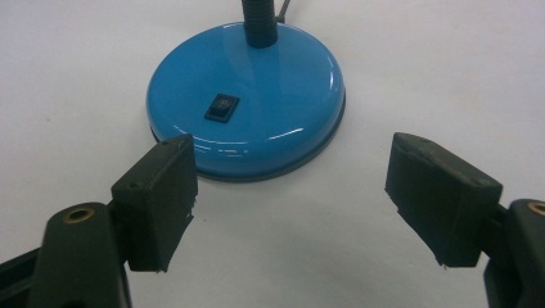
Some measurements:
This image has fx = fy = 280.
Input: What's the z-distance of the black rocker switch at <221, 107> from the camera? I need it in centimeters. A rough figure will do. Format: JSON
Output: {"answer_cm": 18}
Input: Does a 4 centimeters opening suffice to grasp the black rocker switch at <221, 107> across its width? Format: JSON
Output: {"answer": true}
